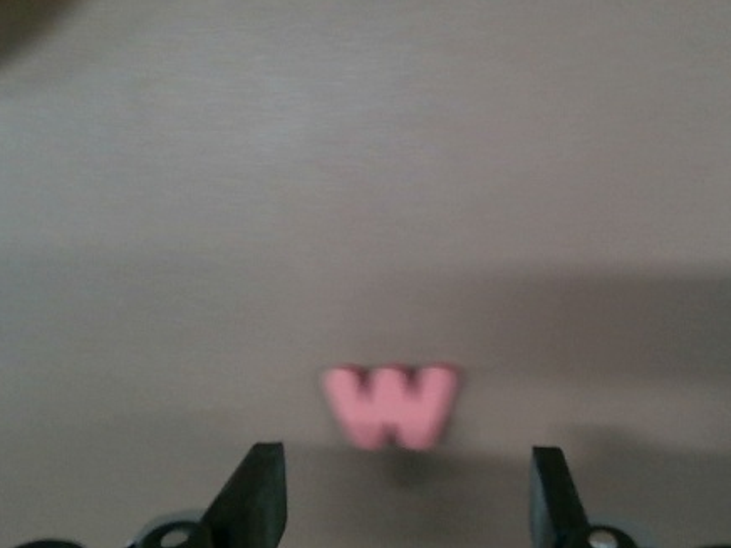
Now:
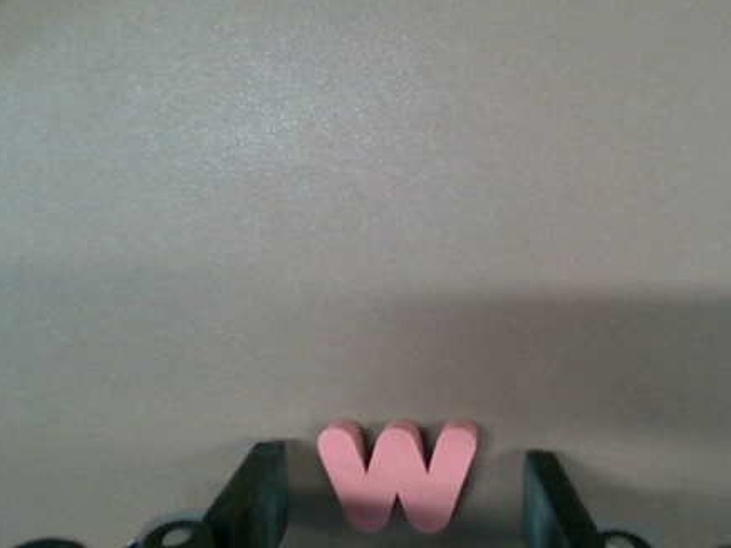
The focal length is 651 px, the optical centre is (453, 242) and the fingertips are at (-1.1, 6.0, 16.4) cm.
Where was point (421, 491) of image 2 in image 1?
[411, 417]
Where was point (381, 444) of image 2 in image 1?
[375, 381]
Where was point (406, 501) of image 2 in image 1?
[396, 426]
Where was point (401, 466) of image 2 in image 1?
[392, 399]
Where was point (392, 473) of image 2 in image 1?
[384, 403]
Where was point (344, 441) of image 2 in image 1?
[343, 378]
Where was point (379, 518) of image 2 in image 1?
[376, 438]
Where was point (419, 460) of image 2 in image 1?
[409, 392]
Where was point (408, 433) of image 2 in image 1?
[399, 372]
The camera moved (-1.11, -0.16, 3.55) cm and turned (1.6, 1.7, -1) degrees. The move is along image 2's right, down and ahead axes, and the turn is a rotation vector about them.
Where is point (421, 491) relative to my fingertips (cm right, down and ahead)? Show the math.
Same point in image 1: (411, 417)
Lens distortion: small
Corrected for the turn = (411, 417) rotated by (-1.6, -1.7, 1) degrees = (388, 436)
Parallax in y = 436 - 491 = -55 px
Pixels from centre = 436 - 242 = 194 px
Depth = (focal length * move down - pixels from centre * move ahead) / parallax = (651 * (-0.16) - 194 * 3.55) / (-55) = (-104.16 - 688.7) / (-55) = -792.86 / (-55) = 14.4 cm
Right of the camera = (x - centre x) * depth / focal length = (421 - 453) * 14.4 / 651 = -0.7 cm
Down from the camera = (y - centre y) * depth / focal length = (491 - 242) * 14.4 / 651 = 5.5 cm
From the fingertips = (right, down, depth) - fingertips = (-0.7, 5.5, 14.4) - (-1.1, 6.0, 16.4) = (0.4, -0.5, -2.0) cm
Between the fingers? yes
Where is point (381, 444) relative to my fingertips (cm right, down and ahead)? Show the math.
Same point in image 1: (375, 381)
Lens distortion: small
Corrected for the turn = (375, 381) rotated by (-1.6, -1.7, 1) degrees = (352, 399)
Parallax in y = 399 - 444 = -45 px
Pixels from centre = 399 - 242 = 157 px
Depth = (focal length * move down - pixels from centre * move ahead) / parallax = (651 * (-0.16) - 157 * 3.55) / (-45) = (-104.16 - 557.35) / (-45) = -661.51 / (-45) = 14.7 cm
Right of the camera = (x - centre x) * depth / focal length = (381 - 453) * 14.7 / 651 = -1.6 cm
Down from the camera = (y - centre y) * depth / focal length = (444 - 242) * 14.7 / 651 = 4.6 cm
From the fingertips = (right, down, depth) - fingertips = (-1.6, 4.6, 14.7) - (-1.1, 6.0, 16.4) = (-0.5, -1.4, -1.7) cm
Between the fingers? maybe
